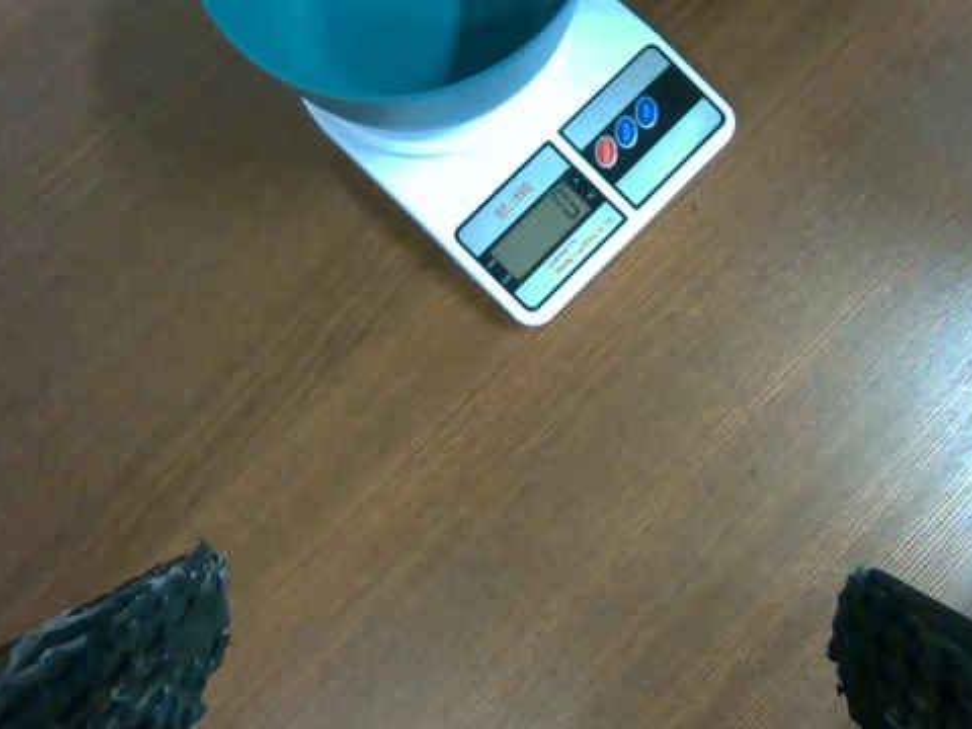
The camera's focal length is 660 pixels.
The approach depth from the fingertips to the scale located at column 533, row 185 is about 26.1 centimetres.
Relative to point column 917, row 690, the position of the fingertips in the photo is higher.
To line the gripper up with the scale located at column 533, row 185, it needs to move 0.4 centimetres left.
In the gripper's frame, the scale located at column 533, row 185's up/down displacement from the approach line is 0.9 centimetres up.
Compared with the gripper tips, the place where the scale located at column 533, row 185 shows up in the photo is higher.
